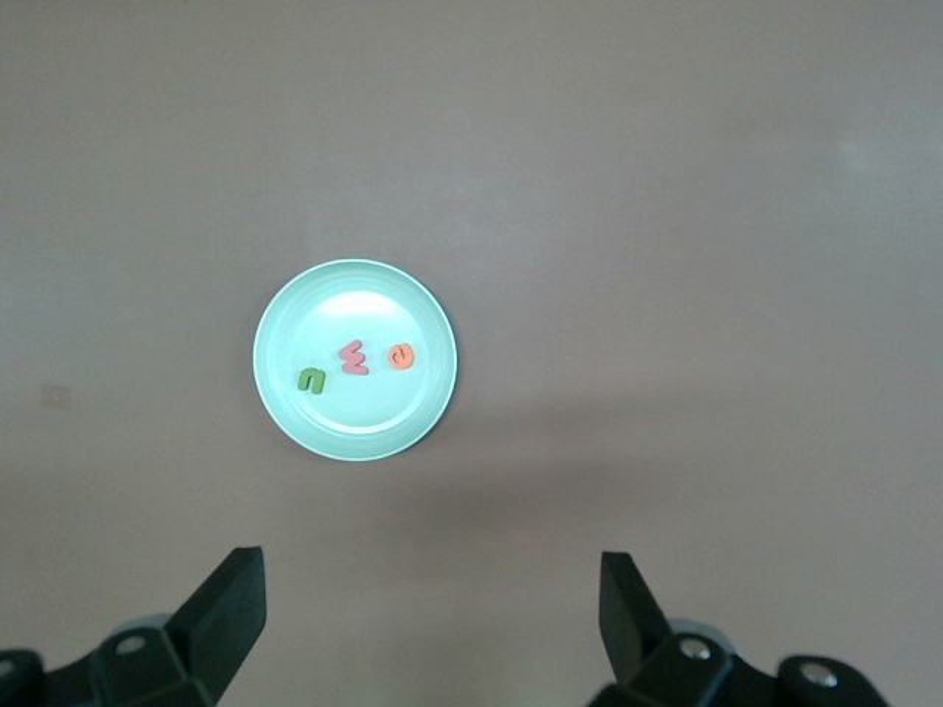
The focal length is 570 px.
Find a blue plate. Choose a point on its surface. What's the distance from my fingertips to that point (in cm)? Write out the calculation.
Where the fingertips would meet: pixel (437, 563), depth ≈ 16.4 cm
Blue plate: pixel (355, 357), depth ≈ 57.5 cm
Forward = object depth − fingertip depth = 57.5 − 16.4 = 41.1 cm
Right of the fingertips ≈ -10.9 cm
Down from the fingertips ≈ -5.8 cm
Straight-line distance = √(forward² + right² + down²) = √(41.1² + (-10.9)² + (-5.8)²) = 42.9 cm
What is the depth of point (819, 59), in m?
0.561
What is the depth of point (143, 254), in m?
0.570
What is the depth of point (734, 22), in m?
0.557
